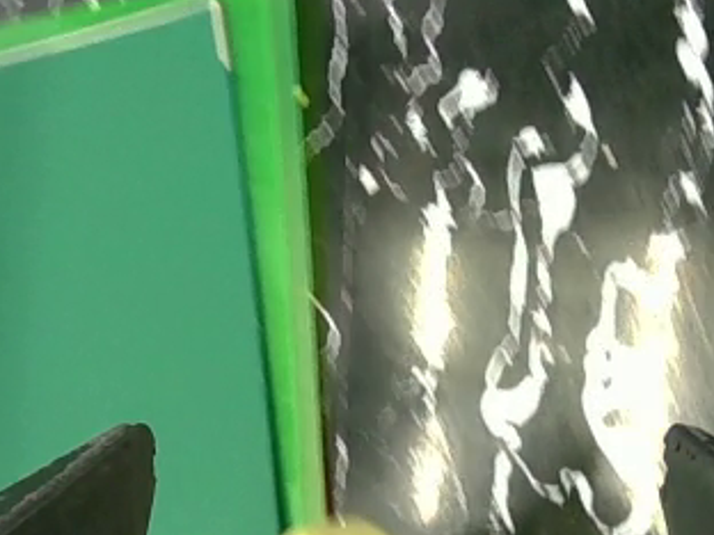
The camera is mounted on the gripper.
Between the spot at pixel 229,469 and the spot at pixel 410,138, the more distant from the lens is the spot at pixel 229,469.
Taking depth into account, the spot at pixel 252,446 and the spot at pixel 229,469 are 1.6 cm apart.
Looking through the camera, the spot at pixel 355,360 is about 35.4 cm away.
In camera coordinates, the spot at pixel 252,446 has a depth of 38.0 cm.
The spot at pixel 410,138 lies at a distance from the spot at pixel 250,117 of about 7.6 cm.
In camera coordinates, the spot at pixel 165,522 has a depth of 40.2 cm.
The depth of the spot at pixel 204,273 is 38.6 cm.
